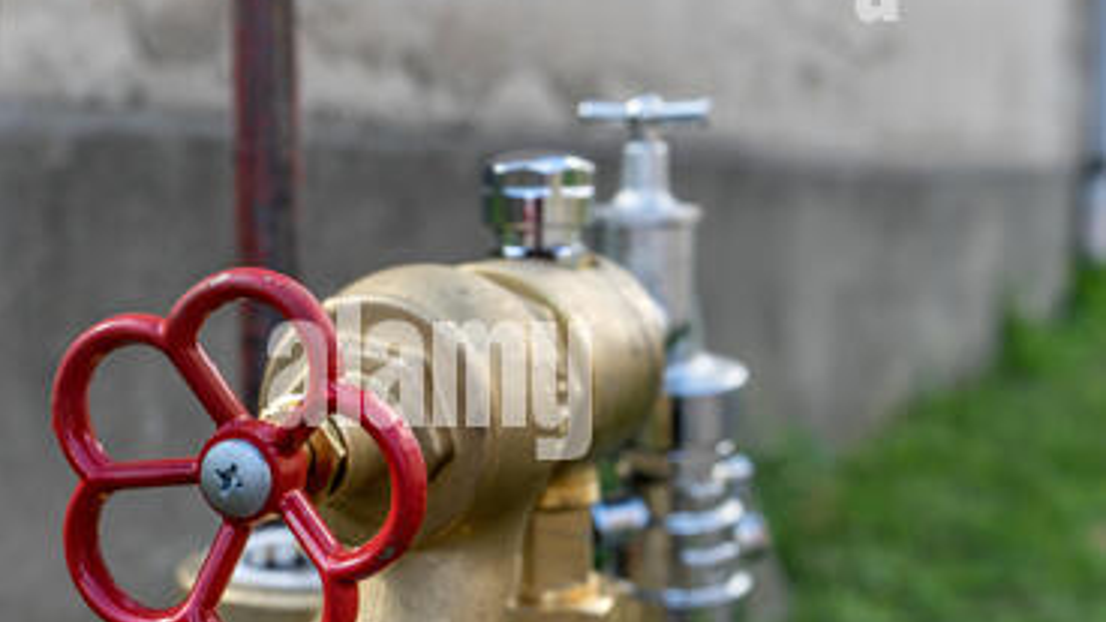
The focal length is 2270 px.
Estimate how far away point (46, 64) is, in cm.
75.6
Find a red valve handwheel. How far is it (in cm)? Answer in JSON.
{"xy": [235, 476], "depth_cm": 47.1}
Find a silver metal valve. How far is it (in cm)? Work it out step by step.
Location: (653, 208)
Opposite edges: (635, 97), (674, 356)
Span in the image = √((674 - 635)² + (356 - 97)²) = 262 px
Real span ≈ 7.9 cm
Distance from the camera = focal length × real span / span in the image = 2270 × 7.9 / 262 = 68.4 cm
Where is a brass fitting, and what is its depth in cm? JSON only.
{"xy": [464, 569], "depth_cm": 55.1}
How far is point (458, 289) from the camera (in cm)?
54.4
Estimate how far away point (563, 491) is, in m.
0.602
